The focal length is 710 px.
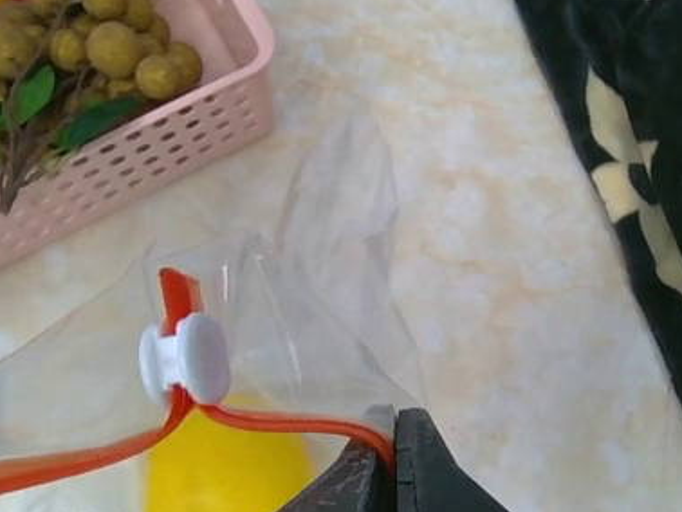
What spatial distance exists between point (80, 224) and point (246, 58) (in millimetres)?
138

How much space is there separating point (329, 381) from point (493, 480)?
11.0cm

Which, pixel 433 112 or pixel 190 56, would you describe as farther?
pixel 433 112

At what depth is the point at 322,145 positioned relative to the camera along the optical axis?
45.7cm

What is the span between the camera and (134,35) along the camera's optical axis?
1.257 ft

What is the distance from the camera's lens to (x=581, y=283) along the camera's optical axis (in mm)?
420

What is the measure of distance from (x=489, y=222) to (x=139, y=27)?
22.6 cm

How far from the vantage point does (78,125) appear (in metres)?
0.366

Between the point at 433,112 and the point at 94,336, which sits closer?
the point at 94,336

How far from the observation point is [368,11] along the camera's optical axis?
0.488 meters

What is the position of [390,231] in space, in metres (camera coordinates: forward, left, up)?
(0.436, -0.031, 0.014)

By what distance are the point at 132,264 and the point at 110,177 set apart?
56 millimetres

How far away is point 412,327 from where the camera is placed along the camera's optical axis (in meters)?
0.416

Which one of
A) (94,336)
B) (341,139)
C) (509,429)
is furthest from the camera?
(341,139)

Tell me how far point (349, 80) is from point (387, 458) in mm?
390

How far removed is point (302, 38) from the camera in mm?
483

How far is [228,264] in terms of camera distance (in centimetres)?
43.4

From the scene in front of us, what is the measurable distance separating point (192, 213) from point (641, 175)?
274 mm

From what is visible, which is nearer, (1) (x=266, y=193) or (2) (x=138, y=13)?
(2) (x=138, y=13)

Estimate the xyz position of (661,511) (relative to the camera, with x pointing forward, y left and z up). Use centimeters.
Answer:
(37.4, -18.2, -14.5)

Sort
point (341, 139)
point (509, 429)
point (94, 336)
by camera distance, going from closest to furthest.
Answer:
point (509, 429), point (94, 336), point (341, 139)

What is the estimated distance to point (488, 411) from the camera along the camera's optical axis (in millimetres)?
398

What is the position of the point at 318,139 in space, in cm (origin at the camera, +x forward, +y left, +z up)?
(45.9, 1.3, 7.2)
